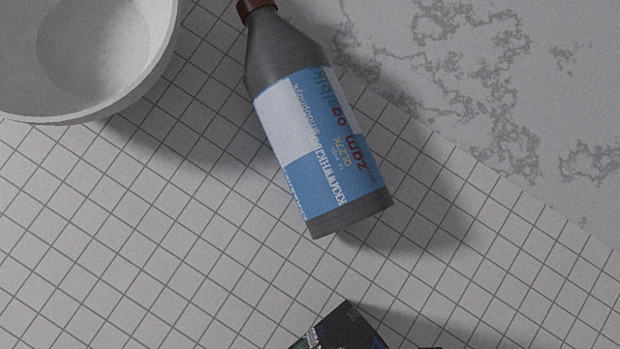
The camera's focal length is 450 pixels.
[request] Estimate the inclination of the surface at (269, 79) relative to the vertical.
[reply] 59°.
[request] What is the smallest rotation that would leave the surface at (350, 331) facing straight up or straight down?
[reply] 90°.
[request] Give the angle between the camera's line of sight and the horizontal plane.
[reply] 82°.
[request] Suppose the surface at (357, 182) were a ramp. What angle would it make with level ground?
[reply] 16°.
